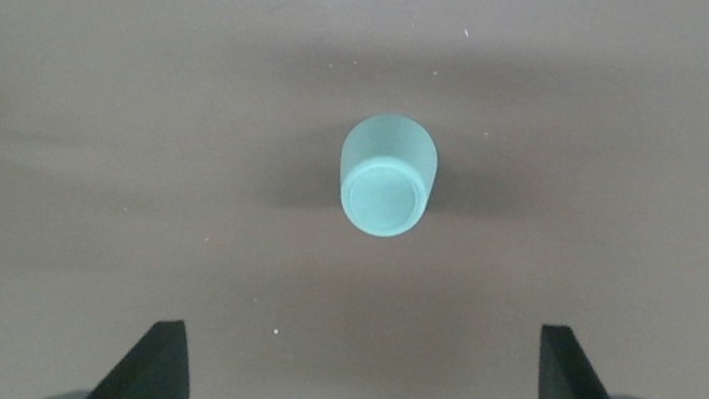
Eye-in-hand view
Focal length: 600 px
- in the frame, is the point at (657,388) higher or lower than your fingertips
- lower
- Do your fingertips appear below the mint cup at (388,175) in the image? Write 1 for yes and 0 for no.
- 1
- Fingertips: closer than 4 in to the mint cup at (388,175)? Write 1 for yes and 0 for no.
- 0
